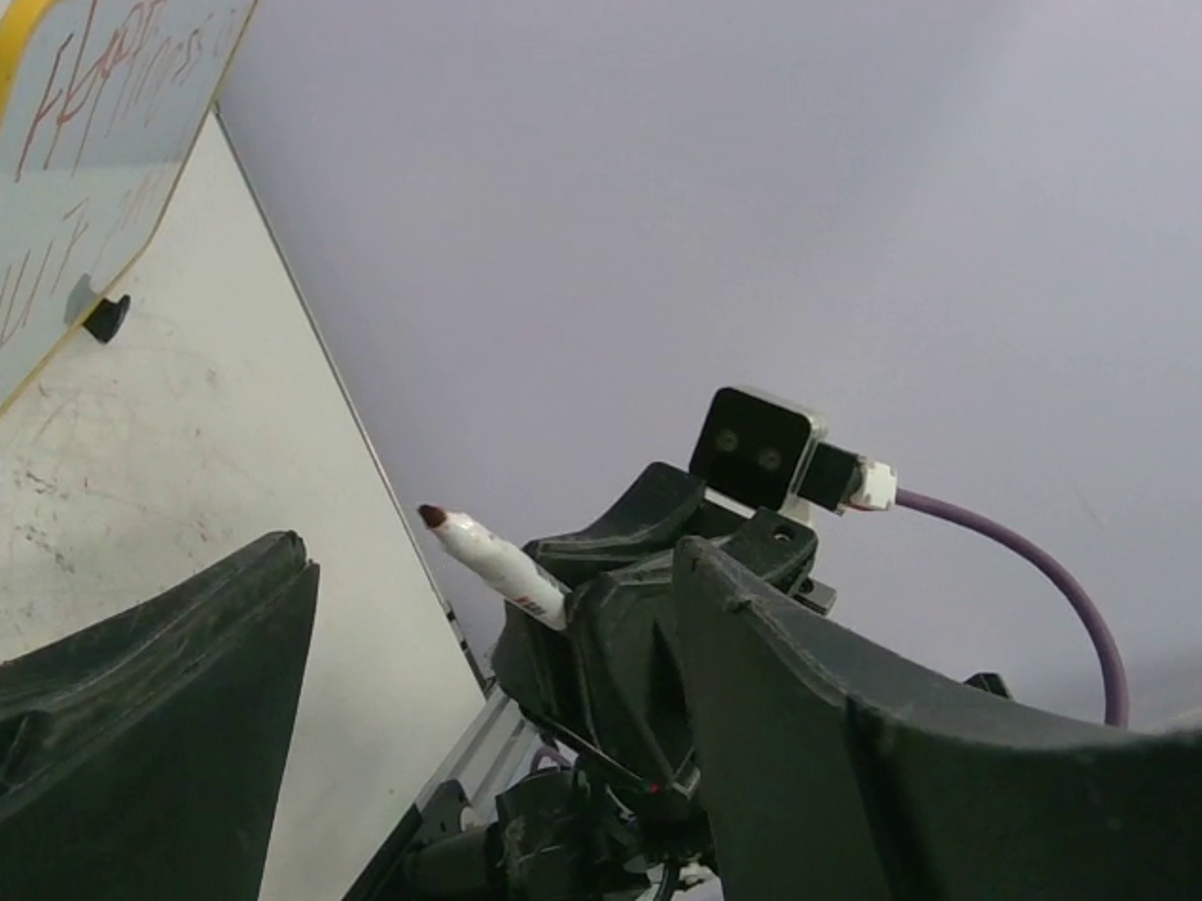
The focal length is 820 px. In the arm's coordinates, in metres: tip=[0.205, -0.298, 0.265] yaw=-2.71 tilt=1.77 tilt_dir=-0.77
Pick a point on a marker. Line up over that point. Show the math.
Marker: at (504, 574)
Where the gripper would land: left of the image
Offset right in the image ≈ 0.019 m
Offset up in the image ≈ 0.022 m
Image right, in the arm's axes = (cos(yaw), sin(yaw)) = (cos(-2.71), sin(-2.71)) = (-0.908, -0.418)
Image up, in the arm's axes = (-sin(yaw), cos(yaw)) = (0.418, -0.908)
Move = offset right * image right + offset up * image up = 0.019 * (-0.908, -0.418) + 0.022 * (0.418, -0.908) = (-0.008, -0.028) m
Goal = tip + move = (0.205, -0.298) + (-0.008, -0.028) = (0.197, -0.326) m
Length of the move = sqrt((-0.008)^2 + (-0.028)^2) = 0.029 m
Lined up already (within 0.02 m)? 0.029 >= 0.02, so no
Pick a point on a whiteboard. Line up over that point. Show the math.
Whiteboard: at (108, 59)
Where the gripper would land: left of the image
Offset right in the image ≈ -0.129 m, ignoring height (the point only appears right of the landing spot because of the viewpoint)
Offset up in the image ≈ 0.156 m
Image right, in the arm's axes = (cos(yaw), sin(yaw)) = (cos(-2.71), sin(-2.71)) = (-0.908, -0.418)
Image up, in the arm's axes = (-sin(yaw), cos(yaw)) = (0.418, -0.908)
Move = offset right * image right + offset up * image up = -0.129 * (-0.908, -0.418) + 0.156 * (0.418, -0.908) = (0.182, -0.088) m
Goal = tip + move = (0.205, -0.298) + (0.182, -0.088) = (0.387, -0.386) m
Length of the move = sqrt(0.182^2 + (-0.088)^2) = 0.202 m
Lined up already (within 0.02 m)? 0.202 >= 0.02, so no
